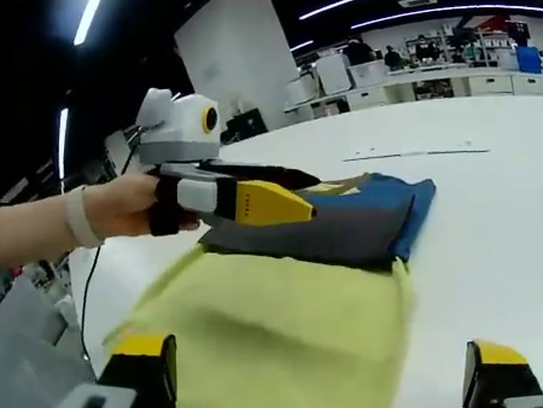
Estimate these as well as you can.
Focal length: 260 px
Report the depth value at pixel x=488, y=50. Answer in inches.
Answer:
Close to 125.9 inches.
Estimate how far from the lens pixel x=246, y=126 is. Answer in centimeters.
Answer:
Pixel x=246, y=126 sits about 258.5 centimeters away.
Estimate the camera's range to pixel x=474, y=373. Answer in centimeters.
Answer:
Roughly 5.4 centimeters from the viewpoint.
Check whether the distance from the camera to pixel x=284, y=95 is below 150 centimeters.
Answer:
nope
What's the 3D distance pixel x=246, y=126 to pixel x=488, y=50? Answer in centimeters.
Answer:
I get 537.6 centimeters.
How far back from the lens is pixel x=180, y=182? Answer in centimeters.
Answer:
It's 19.0 centimeters away.
